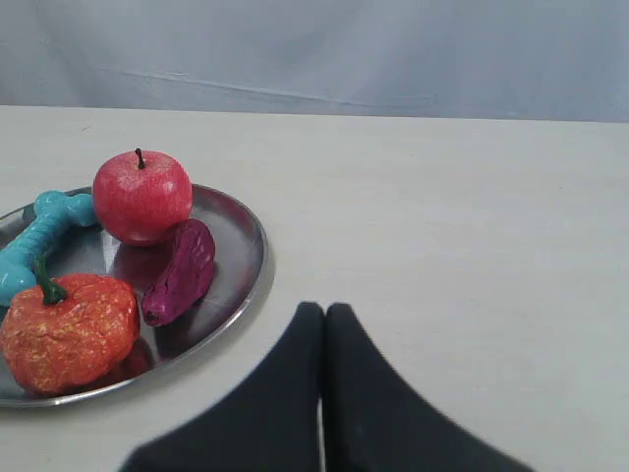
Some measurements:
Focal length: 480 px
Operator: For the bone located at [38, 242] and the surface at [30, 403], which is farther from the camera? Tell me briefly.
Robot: The bone located at [38, 242], I'd say.
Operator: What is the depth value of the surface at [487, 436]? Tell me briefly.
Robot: Approximately 11.2in.
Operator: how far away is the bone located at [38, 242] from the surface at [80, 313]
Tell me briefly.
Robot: 5.0in or so.
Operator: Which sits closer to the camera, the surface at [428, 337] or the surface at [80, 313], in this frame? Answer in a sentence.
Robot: Pretty sure it's the surface at [80, 313].
